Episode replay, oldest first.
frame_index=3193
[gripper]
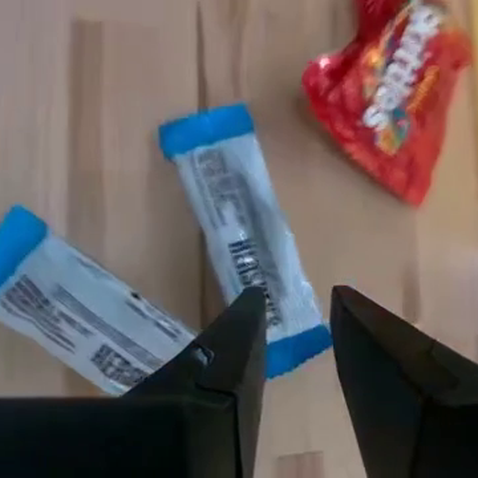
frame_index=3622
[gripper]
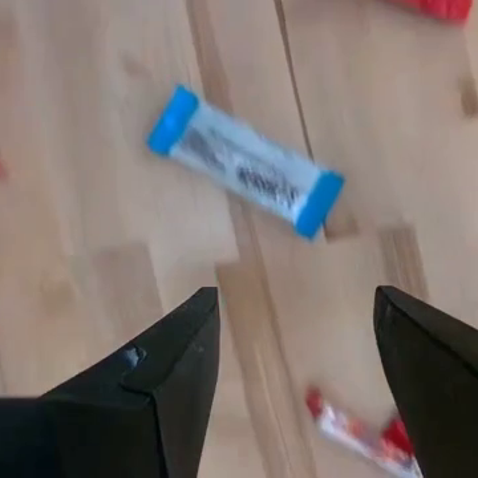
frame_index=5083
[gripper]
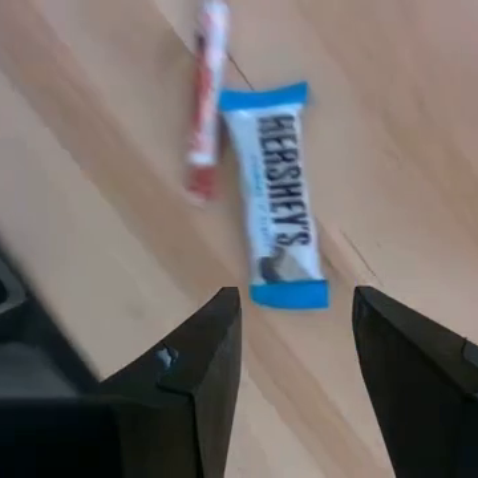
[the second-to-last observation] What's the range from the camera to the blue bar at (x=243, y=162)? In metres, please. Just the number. 0.20
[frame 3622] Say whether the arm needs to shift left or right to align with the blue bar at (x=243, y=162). left
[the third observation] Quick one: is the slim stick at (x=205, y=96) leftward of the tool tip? Yes.
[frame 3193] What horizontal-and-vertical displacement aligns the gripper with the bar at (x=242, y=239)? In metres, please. left by 0.02 and up by 0.01
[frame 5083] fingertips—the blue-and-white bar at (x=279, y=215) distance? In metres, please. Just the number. 0.07
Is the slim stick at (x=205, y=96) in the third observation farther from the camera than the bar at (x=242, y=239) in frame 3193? Yes.
